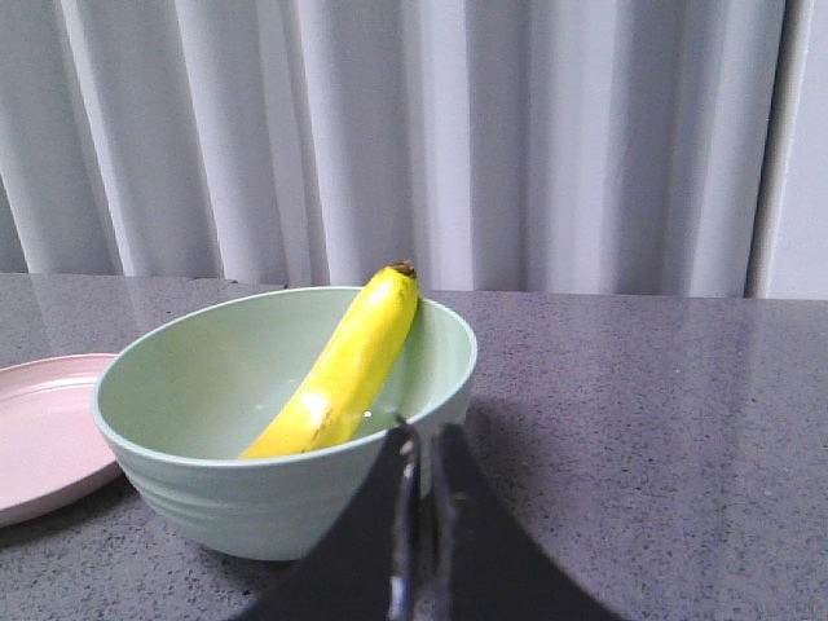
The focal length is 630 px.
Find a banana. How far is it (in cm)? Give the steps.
Location: (326, 408)
Endpoints: (320, 356), (375, 396)
Size in the image = √((375 − 320)² + (396 − 356)²) = 68 px
Physical size ≈ 4.0 cm
Depth = focal length × physical size / size in the image = 630 × 4.0 / 68 = 37.1 cm
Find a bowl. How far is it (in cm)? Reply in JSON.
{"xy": [188, 395], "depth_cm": 38.1}
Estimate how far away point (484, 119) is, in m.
0.637
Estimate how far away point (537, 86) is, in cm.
63.2
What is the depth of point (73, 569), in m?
0.326
